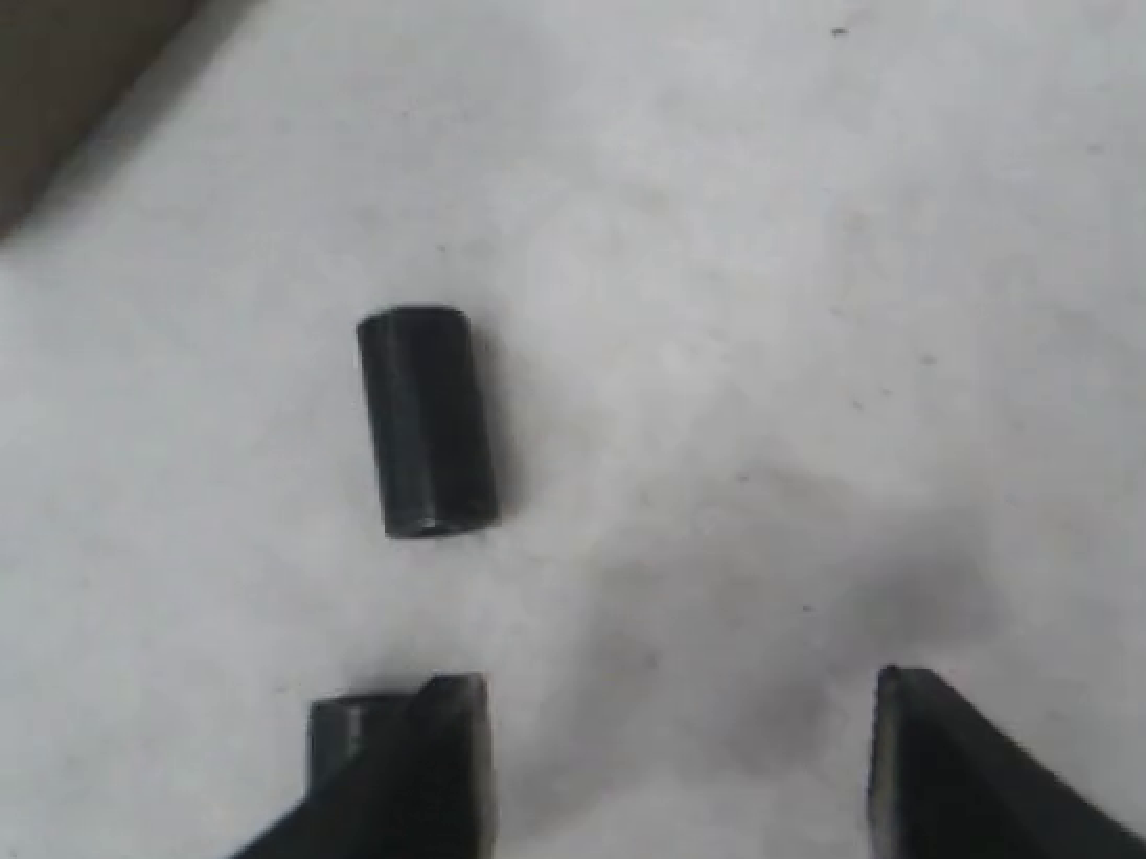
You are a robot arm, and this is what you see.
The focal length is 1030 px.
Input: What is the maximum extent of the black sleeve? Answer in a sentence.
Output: The span of the black sleeve along its longest direction is 3.0 cm.
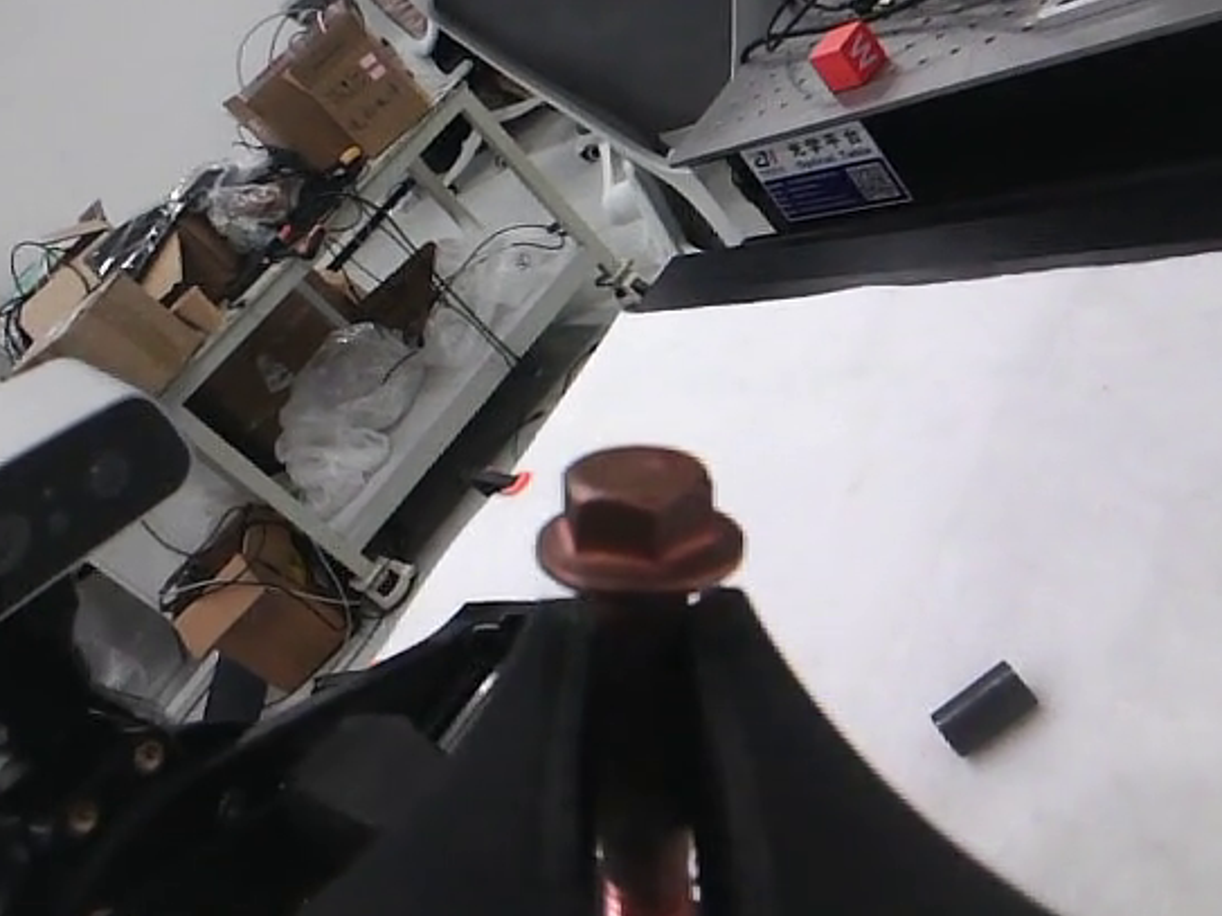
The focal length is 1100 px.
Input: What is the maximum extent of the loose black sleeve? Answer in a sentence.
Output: The span of the loose black sleeve along its longest direction is 3.5 cm.
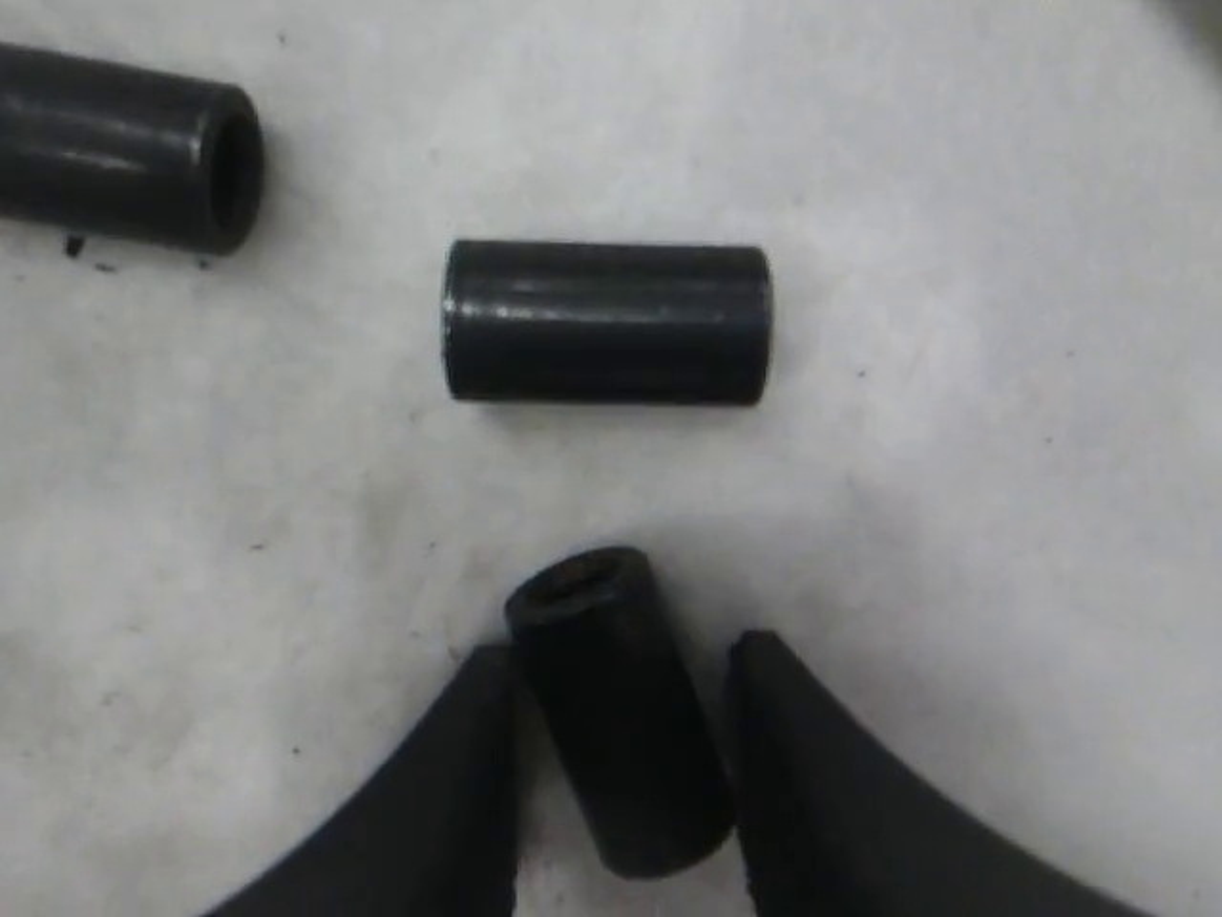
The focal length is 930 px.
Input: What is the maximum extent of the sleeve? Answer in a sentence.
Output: The span of the sleeve along its longest direction is 3.6 cm.
